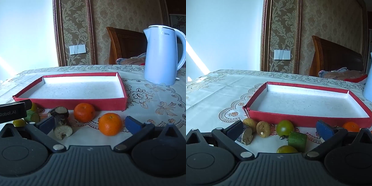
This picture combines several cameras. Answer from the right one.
Seen from the camera, of the surface at column 310, row 129 and the bed headboard located at column 334, row 59 the further one is the bed headboard located at column 334, row 59.
In camera coordinates, the shallow red tray located at column 311, row 118 has a depth of 21.8 centimetres.
Of the surface at column 217, row 104 and the surface at column 324, row 10, the shallower in depth is the surface at column 217, row 104.
The depth at the surface at column 215, row 6 is 61.2 centimetres.
Of the surface at column 254, row 102 and the surface at column 346, row 25, the one nearer the lens is the surface at column 254, row 102.
The distance from the camera to the surface at column 240, row 150 is 6.4 centimetres.
A straight line from the surface at column 324, row 10 to the bed headboard located at column 334, row 59 would be 72.0 centimetres long.
